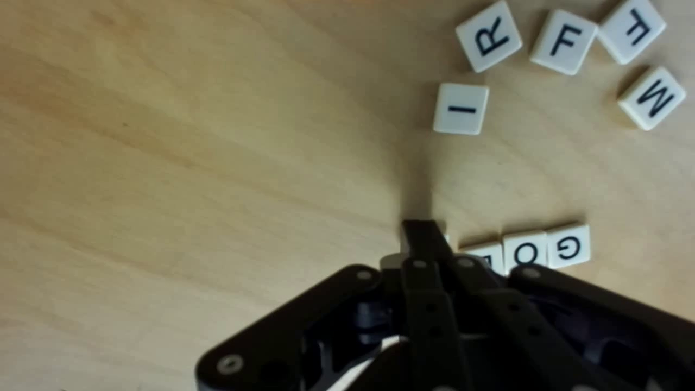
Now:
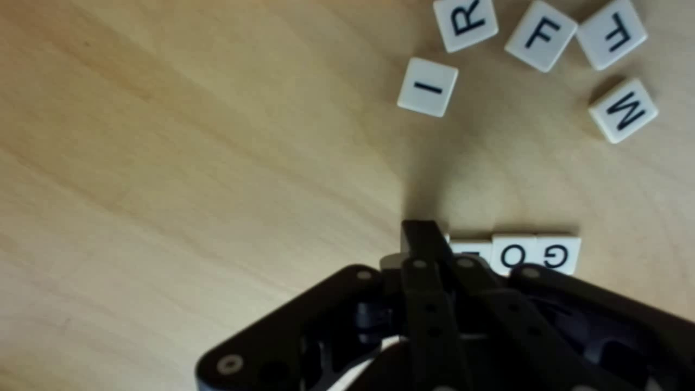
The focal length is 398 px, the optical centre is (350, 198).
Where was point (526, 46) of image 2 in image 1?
[552, 54]
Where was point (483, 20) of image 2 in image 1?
[507, 37]
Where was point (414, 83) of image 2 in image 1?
[447, 108]
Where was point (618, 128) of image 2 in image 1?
[649, 115]
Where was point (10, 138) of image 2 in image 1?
[60, 225]
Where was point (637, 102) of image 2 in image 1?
[665, 88]
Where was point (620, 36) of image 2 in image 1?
[640, 29]
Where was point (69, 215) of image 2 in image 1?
[127, 289]
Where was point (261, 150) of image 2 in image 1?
[307, 195]
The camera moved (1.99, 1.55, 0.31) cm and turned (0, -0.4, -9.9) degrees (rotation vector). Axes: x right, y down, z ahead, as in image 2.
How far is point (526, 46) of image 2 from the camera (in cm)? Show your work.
In image 1: (552, 54)
Lens distortion: small
Corrected for the turn = (552, 54) rotated by (0, 0.4, 9.9) degrees = (577, 91)
Disparity in x = 577 - 526 = 51 px
Pixels from centre = 577 - 350 = 227 px
Depth = (focal length × move right - pixels from centre × move ahead) / disparity = (398 × 1.99 - 227 × 0.31) / 51 = (792.02 - 70.37) / 51 = 721.65 / 51 = 14.2 cm
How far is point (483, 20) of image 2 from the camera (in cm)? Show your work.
In image 1: (507, 37)
Lens distortion: small
Corrected for the turn = (507, 37) rotated by (0, 0.4, 9.9) degrees = (536, 66)
Disparity in x = 536 - 483 = 53 px
Pixels from centre = 536 - 350 = 186 px
Depth = (focal length × move right - pixels from centre × move ahead) / disparity = (398 × 1.99 - 186 × 0.31) / 53 = (792.02 - 57.66) / 53 = 734.36 / 53 = 13.9 cm
